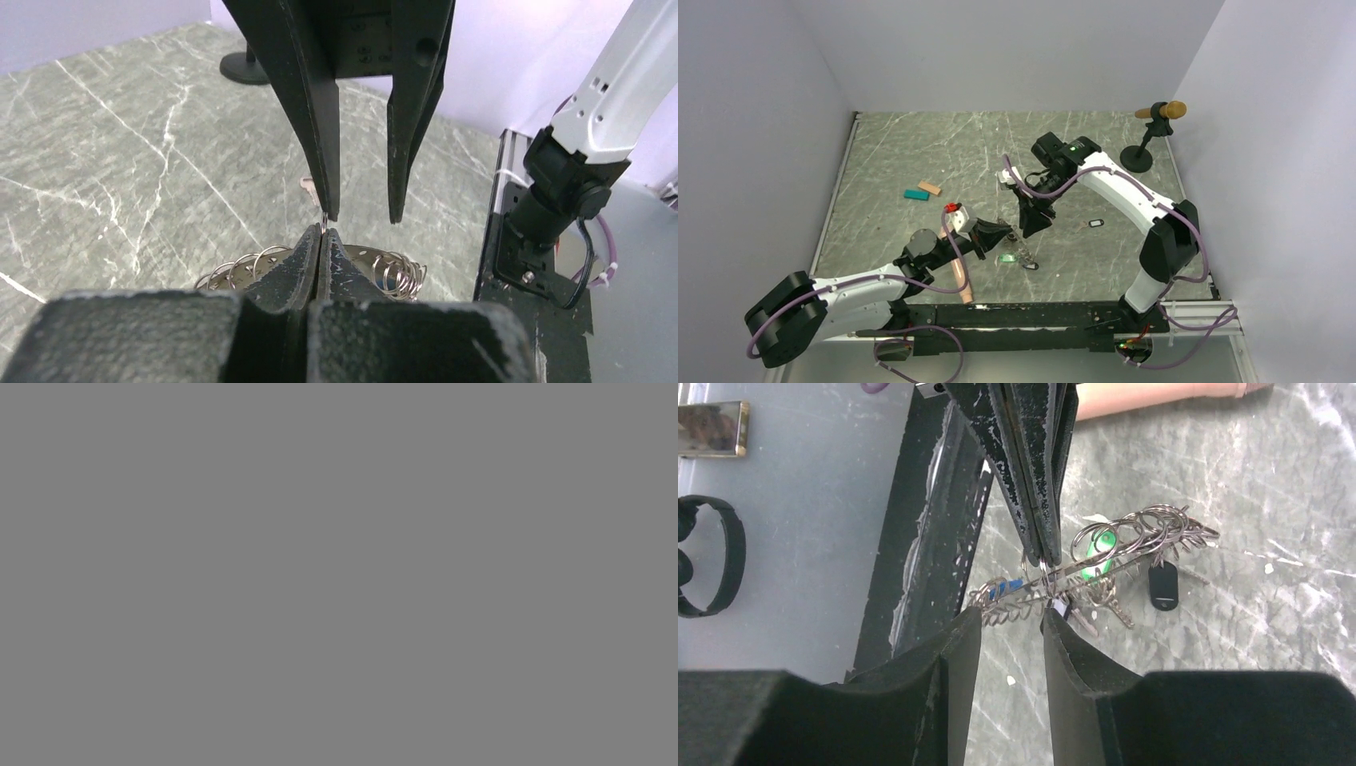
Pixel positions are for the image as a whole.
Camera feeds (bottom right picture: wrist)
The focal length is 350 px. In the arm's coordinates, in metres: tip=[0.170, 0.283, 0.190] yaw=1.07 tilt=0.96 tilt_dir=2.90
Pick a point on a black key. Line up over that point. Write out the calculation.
Black key: pixel (1162, 584)
Spot straight below the gripper: (1084, 601)
Gap right in the picture ≈ 0.067 m
Gap up in the picture ≈ 0.016 m
Picture right, in the arm's axes = (cos(yaw), sin(yaw)) = (cos(1.07), sin(1.07)) = (0.480, 0.877)
Picture up, in the arm's axes = (-sin(yaw), cos(yaw)) = (-0.877, 0.480)
Move = gap right × picture right + gap up × picture up = 0.067 × (0.480, 0.877) + 0.016 × (-0.877, 0.480) = (0.018, 0.066) m
Goal = tip + move = (0.170, 0.283) + (0.018, 0.066) = (0.188, 0.349) m
Length of the move = √(0.018² + 0.066²) = 0.068 m
Lined up before the move (within 0.02 m)? 0.068 ≥ 0.02, so no
